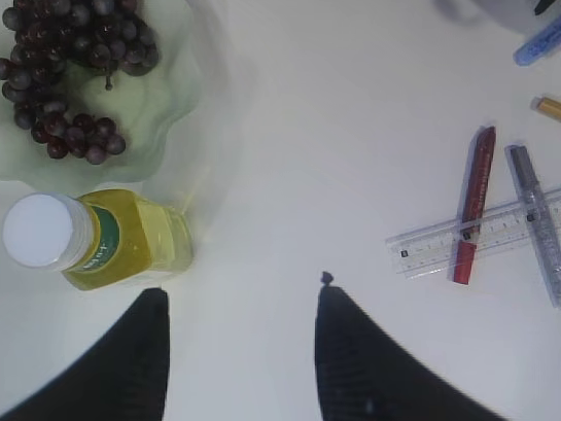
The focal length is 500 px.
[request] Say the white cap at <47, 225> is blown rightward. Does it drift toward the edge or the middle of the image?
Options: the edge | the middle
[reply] the middle
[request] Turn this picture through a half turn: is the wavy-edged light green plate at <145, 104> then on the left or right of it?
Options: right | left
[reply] right
